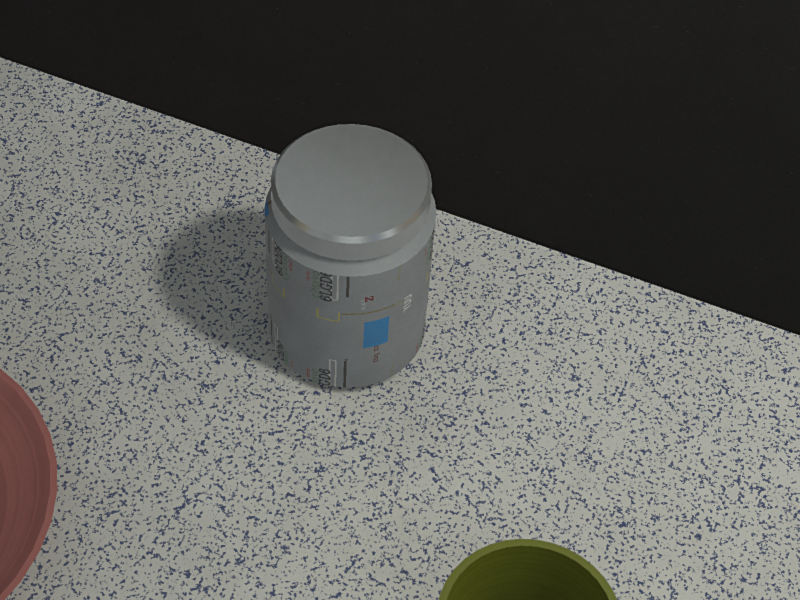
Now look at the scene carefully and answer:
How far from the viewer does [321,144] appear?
0.69 metres

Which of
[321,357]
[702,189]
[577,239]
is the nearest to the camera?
[321,357]

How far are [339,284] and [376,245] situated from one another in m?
0.03

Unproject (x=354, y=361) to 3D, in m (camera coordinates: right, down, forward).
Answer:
(-0.021, 0.028, 0.718)

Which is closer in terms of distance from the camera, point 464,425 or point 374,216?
point 374,216

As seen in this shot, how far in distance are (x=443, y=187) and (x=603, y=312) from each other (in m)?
0.49

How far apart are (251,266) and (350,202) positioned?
0.13 m

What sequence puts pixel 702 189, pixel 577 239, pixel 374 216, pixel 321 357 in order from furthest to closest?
pixel 577 239 > pixel 702 189 > pixel 321 357 > pixel 374 216

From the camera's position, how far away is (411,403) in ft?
2.42

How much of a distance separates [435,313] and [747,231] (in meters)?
0.46

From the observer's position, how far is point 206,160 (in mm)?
825

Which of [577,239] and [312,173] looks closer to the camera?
[312,173]

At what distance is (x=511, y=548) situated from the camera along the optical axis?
593 mm

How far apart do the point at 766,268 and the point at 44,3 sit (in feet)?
2.01

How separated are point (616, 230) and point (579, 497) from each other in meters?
0.53

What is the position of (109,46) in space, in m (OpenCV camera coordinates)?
(-0.237, -0.207, 1.292)

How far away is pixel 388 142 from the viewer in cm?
69.1

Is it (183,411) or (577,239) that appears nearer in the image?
(183,411)

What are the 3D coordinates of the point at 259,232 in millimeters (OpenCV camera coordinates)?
(-71, -34, 797)

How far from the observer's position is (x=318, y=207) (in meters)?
0.67

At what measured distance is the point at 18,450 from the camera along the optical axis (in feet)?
2.27

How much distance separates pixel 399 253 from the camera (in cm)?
67.4

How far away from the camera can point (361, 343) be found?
0.71 m
